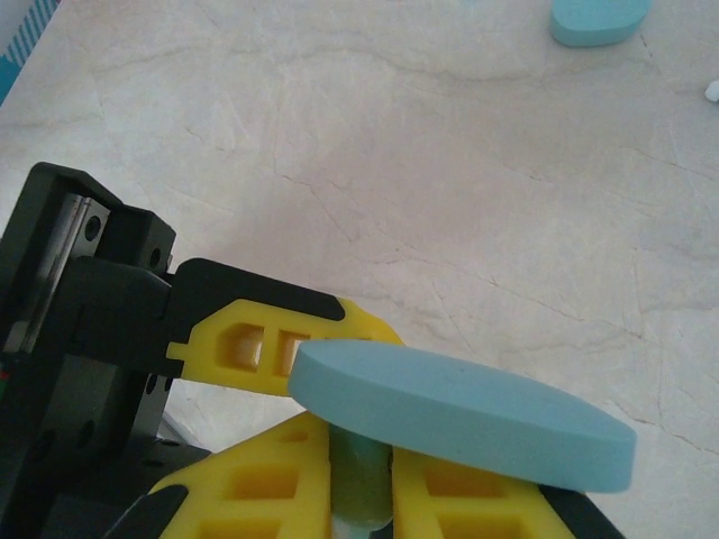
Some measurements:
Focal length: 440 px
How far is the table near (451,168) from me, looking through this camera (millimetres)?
approx. 332 millimetres
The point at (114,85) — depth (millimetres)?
approx. 436 millimetres
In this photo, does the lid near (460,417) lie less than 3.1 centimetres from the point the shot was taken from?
no
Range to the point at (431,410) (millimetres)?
approx. 64 millimetres
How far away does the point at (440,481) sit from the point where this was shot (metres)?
approx. 0.070 metres
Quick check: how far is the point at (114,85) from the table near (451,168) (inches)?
approx. 13.6 inches
